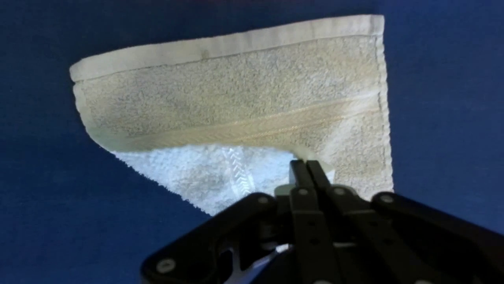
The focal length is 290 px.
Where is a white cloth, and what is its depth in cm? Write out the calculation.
Pixel: (205, 109)
Opposite edges: (89, 134), (387, 104)
Apparent size = sqrt((387 - 89)**2 + (134 - 104)**2) = 300 px
Real size ~ 23.4 cm
Distance from the camera = focal length * real size / apparent size = 290 * 23.4 / 300 = 22.6 cm
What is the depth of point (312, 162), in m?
0.166
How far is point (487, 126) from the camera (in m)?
0.261
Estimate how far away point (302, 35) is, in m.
0.219
